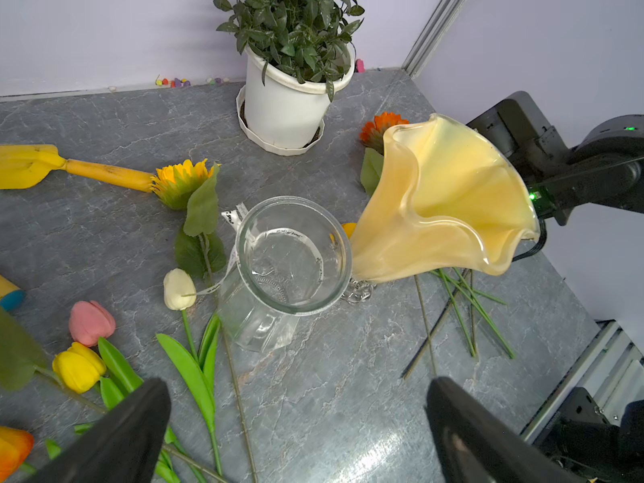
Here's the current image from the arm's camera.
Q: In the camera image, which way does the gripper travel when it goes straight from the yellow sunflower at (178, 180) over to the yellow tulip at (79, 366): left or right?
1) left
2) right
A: 1
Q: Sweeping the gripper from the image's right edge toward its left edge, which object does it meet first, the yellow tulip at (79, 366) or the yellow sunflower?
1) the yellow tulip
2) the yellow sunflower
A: 2
